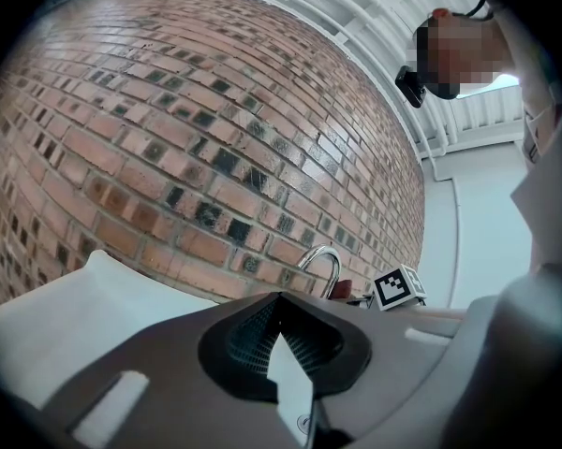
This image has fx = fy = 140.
Query: The faucet @ <335, 262>: less than 800mm from camera?
Result: yes
Query: Point <314, 194>: less than 200mm from camera?
Result: no
Query: Point <178, 224>: less than 100mm from camera?
Result: no
